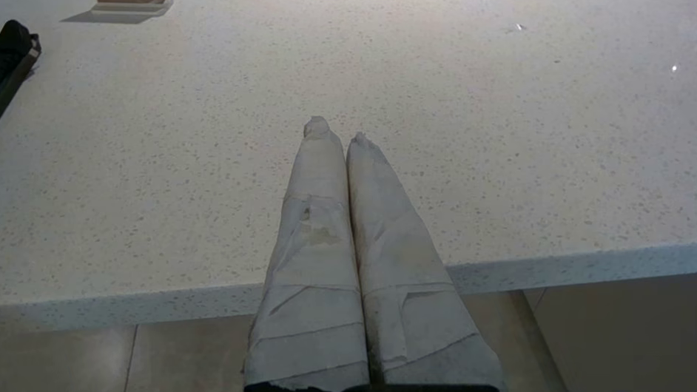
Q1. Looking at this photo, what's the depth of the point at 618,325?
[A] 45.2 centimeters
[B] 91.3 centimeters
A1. B

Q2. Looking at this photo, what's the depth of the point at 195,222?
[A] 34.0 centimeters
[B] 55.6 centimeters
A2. A

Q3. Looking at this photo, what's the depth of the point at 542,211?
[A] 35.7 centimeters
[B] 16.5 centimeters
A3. A

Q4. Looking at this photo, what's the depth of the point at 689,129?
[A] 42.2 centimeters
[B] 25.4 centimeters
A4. A

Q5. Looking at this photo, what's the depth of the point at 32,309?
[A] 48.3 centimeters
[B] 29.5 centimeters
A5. B

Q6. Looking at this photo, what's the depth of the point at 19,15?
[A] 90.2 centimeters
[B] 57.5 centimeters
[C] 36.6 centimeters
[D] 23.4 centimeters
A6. B

